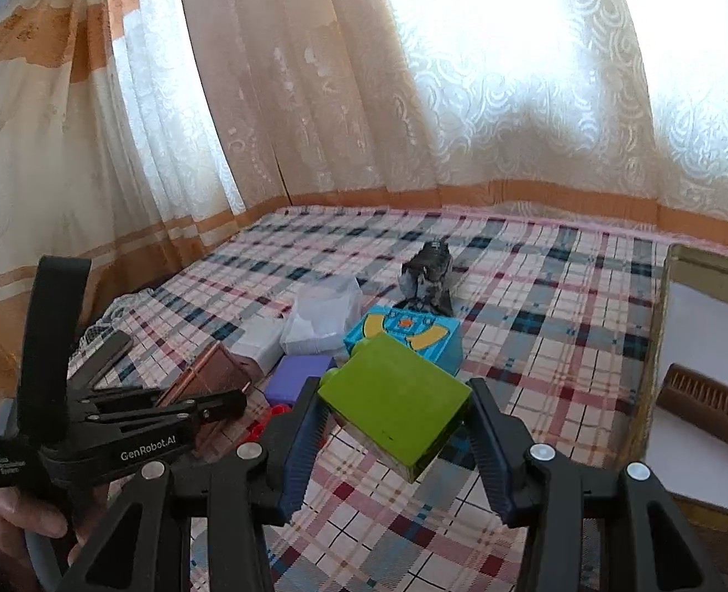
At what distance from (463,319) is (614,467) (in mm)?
153

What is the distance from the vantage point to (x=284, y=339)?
245 mm

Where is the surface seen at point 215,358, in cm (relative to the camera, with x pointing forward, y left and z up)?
(21.2, 10.1, -4.2)

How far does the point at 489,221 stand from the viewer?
368 millimetres

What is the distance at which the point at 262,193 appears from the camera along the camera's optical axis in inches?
25.03

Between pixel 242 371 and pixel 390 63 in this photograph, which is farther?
pixel 390 63

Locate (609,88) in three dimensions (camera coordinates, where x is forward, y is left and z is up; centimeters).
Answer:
(21.4, -22.8, 20.2)

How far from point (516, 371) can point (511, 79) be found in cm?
32.9

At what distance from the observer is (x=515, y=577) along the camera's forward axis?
0.093 metres

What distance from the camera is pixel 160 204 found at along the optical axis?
3.013 feet

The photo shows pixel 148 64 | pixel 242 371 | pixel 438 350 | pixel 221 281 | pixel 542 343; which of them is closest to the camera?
pixel 438 350

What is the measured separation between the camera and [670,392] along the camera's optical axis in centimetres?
11.8

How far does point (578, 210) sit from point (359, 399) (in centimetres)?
35.9

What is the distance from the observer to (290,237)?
1.606ft

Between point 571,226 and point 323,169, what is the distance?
0.385 meters

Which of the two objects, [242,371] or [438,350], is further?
[242,371]

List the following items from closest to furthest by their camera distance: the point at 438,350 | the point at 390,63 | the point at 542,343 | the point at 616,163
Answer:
1. the point at 438,350
2. the point at 542,343
3. the point at 616,163
4. the point at 390,63

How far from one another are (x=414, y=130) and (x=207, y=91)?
0.421 meters

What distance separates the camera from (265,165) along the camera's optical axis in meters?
0.589

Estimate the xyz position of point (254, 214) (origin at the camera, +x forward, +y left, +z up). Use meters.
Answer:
(0.667, 0.230, 0.169)

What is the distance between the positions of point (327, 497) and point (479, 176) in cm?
38.1

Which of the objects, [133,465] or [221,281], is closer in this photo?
[133,465]

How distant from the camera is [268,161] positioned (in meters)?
0.582
